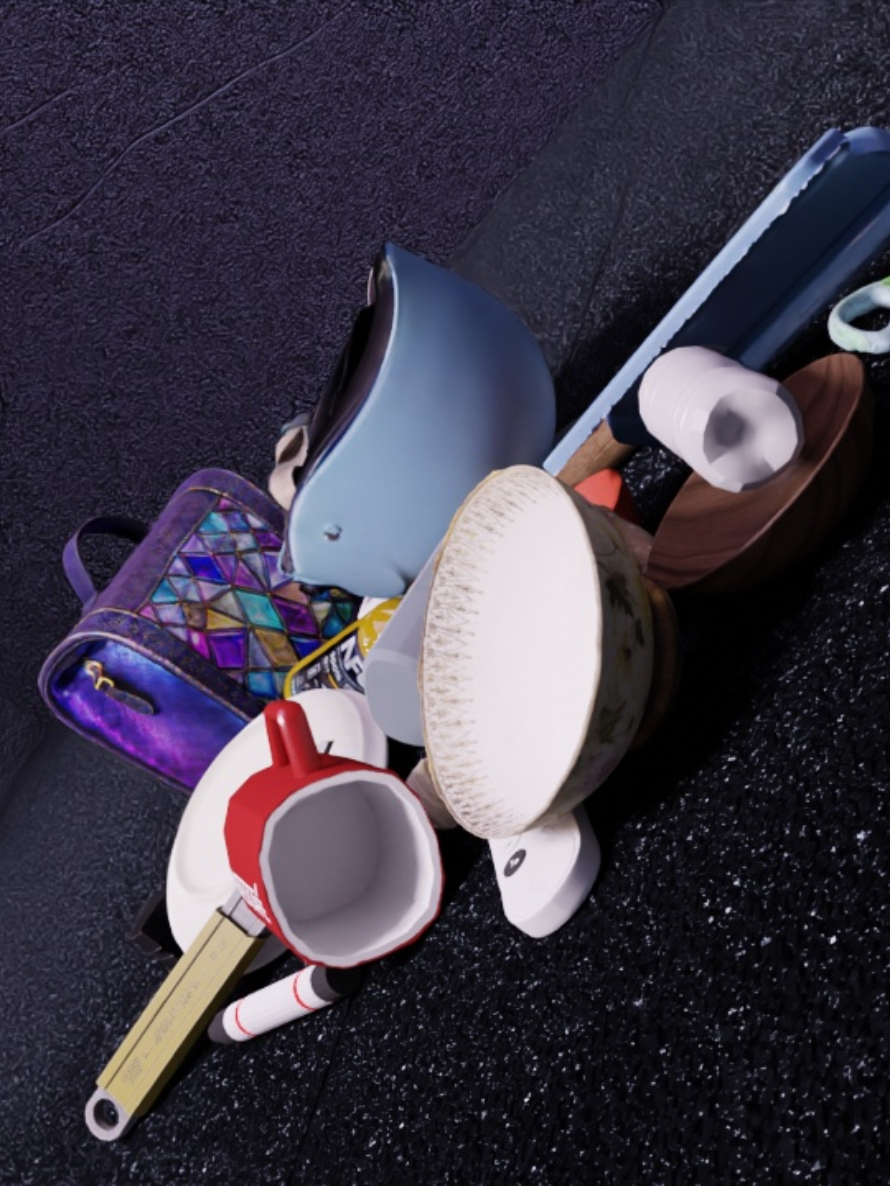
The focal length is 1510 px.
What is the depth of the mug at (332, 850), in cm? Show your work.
Edges: (298, 701), (300, 959)
Actual size ≈ 11.8 cm
Apparent size = √((300 − 298)² + (959 − 701)²) = 258 px
Depth = focal length × actual size / apparent size = 1510 × 11.8 / 258 = 69.1 cm
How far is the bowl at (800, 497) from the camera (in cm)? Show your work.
Edges: (865, 369), (655, 582)
Actual size ≈ 11.9 cm
Apparent size = √((865 − 655)² + (582 − 369)²) = 299 px
Depth = focal length × actual size / apparent size = 1510 × 11.9 / 299 = 60.1 cm
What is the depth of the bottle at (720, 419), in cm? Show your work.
Edges: (656, 359), (785, 467)
Actual size ≈ 6.8 cm
Apparent size = √((785 − 656)² + (467 − 359)²) = 168 px
Depth = focal length × actual size / apparent size = 1510 × 6.8 / 168 = 61.1 cm
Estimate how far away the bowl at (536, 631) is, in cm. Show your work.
Edges: (518, 466), (518, 835)
Actual size ≈ 14.4 cm
Apparent size = 835 − 466 = 369 px
Depth = focal length × actual size / apparent size = 1510 × 14.4 / 369 = 58.9 cm
